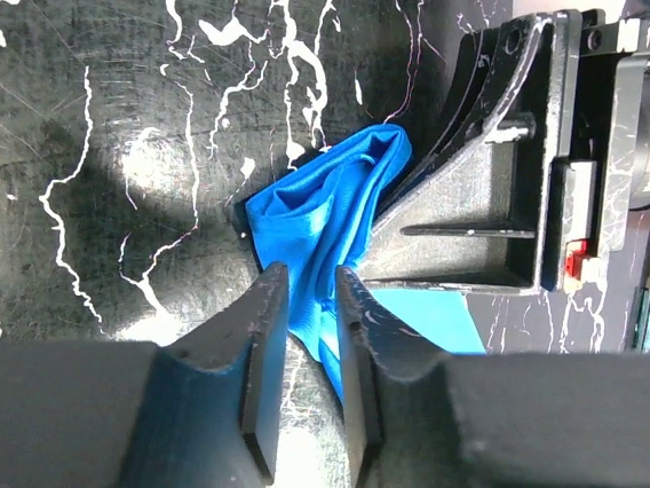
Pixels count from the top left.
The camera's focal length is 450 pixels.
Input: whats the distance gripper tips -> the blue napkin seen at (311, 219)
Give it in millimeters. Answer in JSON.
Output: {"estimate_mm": 23}
